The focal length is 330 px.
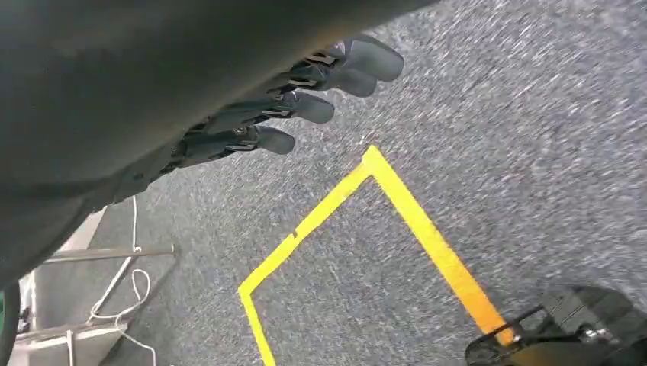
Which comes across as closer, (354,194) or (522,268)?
(522,268)

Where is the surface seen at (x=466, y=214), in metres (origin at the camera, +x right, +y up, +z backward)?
(0.183, -0.039, -0.433)

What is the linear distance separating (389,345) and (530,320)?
0.212 meters

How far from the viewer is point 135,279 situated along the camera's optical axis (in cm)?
104.6

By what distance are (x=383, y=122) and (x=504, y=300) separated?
0.296m

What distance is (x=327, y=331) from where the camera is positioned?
581 mm

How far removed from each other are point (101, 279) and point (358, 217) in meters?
1.149

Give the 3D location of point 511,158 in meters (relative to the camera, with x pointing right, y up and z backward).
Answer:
(0.225, 0.032, -0.400)

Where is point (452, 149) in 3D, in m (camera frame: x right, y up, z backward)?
(0.169, 0.050, -0.446)

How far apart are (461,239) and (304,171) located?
29.9 cm

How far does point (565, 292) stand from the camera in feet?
1.189

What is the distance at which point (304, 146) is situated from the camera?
61.0cm

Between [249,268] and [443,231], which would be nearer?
[443,231]

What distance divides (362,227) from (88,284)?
1295mm

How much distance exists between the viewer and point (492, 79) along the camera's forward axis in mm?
414

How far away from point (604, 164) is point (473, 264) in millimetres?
185

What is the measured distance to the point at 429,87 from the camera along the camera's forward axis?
465 millimetres

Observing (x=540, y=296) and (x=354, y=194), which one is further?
(x=354, y=194)

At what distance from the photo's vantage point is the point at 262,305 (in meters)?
0.687

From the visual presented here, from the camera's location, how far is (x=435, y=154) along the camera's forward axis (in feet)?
1.508

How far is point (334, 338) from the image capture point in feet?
1.878
